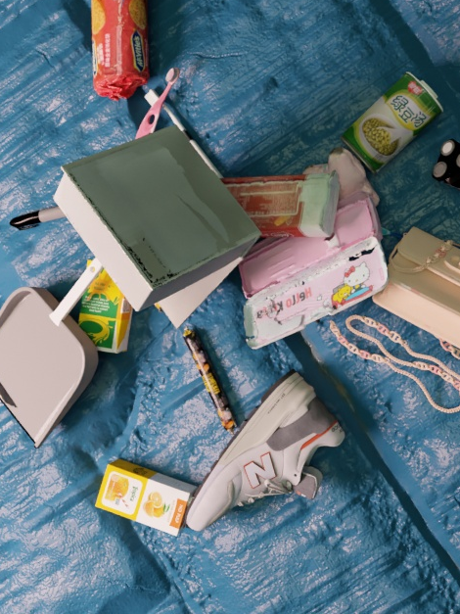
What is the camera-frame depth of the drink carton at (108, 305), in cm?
119.3
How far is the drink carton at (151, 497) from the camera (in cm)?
117.9
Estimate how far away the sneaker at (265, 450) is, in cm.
113.1
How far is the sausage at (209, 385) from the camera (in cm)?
118.0
